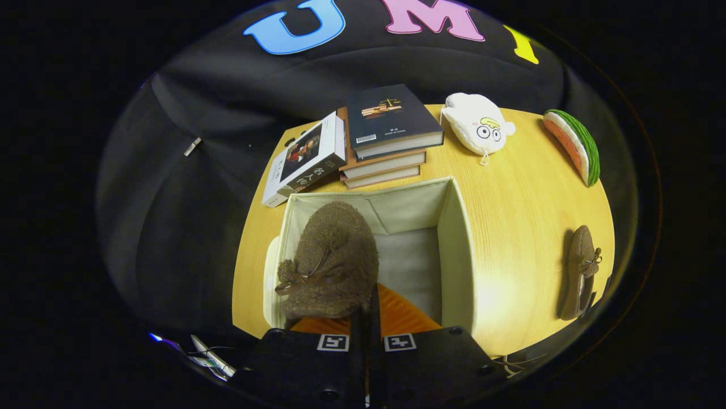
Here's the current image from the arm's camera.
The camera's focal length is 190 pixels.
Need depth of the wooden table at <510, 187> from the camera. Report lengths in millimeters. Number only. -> 312
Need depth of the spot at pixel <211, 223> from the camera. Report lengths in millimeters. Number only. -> 613
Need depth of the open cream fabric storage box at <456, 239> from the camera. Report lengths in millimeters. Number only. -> 178
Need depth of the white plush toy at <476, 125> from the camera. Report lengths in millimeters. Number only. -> 302
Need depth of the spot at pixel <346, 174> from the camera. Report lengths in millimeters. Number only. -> 356
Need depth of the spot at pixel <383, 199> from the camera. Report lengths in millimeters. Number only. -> 212
